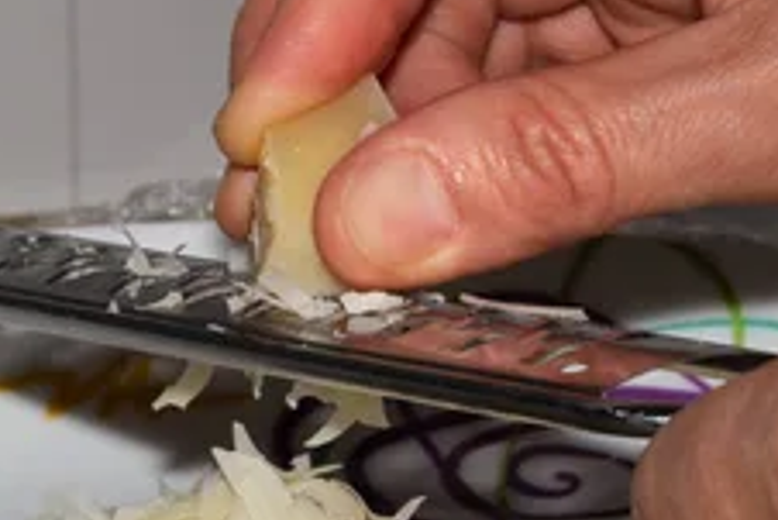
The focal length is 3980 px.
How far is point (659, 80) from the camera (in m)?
0.624
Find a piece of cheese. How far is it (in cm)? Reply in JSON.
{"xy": [301, 184], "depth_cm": 63.3}
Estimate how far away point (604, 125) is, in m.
0.617
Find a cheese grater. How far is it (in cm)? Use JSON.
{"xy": [139, 304], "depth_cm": 60.2}
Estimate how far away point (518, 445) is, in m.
0.688
